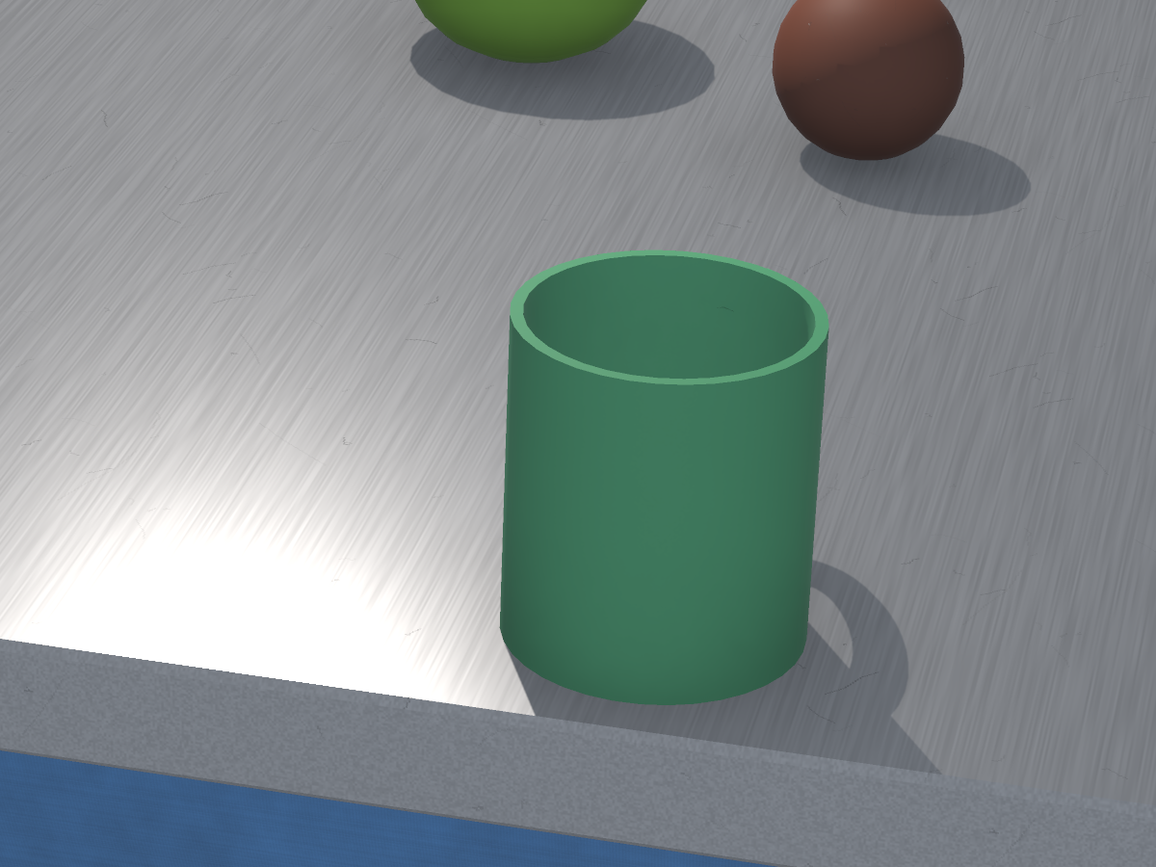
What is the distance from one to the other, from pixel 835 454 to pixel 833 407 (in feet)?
0.088

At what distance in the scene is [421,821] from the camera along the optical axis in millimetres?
2347

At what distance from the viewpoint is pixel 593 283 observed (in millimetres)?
928

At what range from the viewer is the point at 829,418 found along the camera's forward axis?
3.408ft

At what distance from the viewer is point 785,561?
904 mm

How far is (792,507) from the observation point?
2.948ft

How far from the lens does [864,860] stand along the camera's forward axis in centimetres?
89.4

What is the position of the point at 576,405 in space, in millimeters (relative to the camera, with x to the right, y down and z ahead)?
(0, -6, 878)

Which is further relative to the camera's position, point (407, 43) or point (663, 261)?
point (407, 43)

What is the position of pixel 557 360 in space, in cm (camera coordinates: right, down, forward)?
(-0.5, -1.6, 87.7)

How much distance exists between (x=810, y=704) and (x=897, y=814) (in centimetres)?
3.6

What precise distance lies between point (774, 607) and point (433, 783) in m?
0.087

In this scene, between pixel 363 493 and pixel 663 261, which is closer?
pixel 663 261

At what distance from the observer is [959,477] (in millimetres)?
1012

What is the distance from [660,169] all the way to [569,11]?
0.068 m

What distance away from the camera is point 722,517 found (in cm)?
88.6

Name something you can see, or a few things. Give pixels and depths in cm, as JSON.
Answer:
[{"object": "mug", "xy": [661, 475], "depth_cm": 87.9}]

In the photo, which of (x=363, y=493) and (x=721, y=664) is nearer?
(x=721, y=664)
